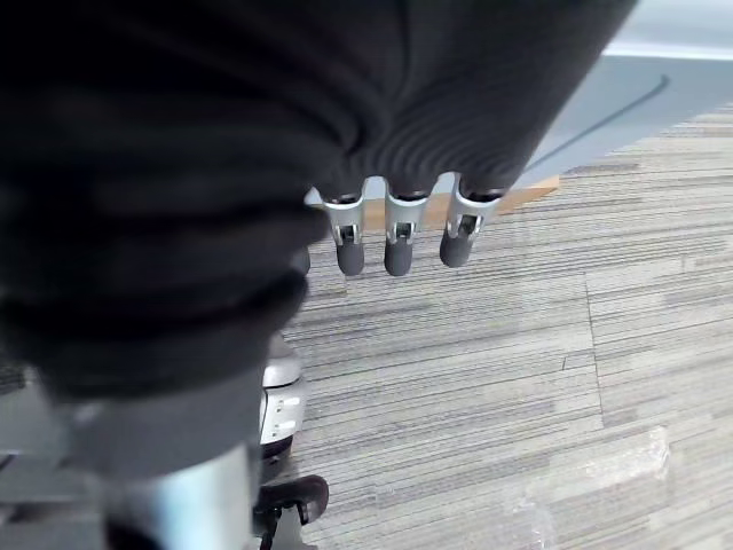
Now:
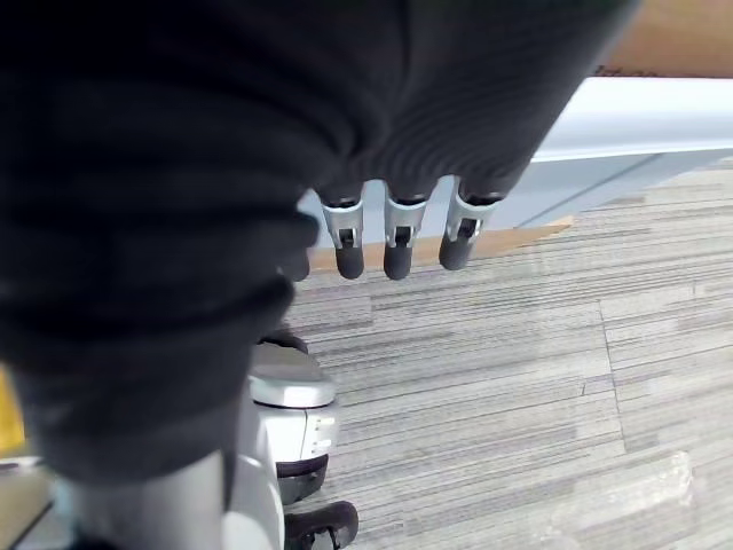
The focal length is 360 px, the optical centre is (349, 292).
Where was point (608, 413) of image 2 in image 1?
[588, 387]
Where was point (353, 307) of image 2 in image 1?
[325, 277]
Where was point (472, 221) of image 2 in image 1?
on the gripper
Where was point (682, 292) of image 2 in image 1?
[670, 266]
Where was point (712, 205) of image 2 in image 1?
[708, 174]
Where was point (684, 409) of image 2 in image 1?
[665, 384]
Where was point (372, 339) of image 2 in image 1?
[346, 311]
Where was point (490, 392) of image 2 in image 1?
[468, 366]
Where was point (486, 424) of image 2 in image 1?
[462, 398]
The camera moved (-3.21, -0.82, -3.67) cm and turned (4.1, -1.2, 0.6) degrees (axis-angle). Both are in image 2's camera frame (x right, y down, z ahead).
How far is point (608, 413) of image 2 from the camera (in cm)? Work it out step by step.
Match in image 1: (588, 387)
Lens distortion: small
Corrected for the turn = (588, 387) rotated by (-4.1, 1.2, -0.6) degrees = (606, 414)
Disparity in x = 606 − 608 = -2 px, too small to triangulate
Estimated depth ≈ 70.8 cm
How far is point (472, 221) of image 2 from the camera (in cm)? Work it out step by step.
Match in image 1: it moves with the camera, so can't triangulate
Estimated depth ≈ 14.0 cm
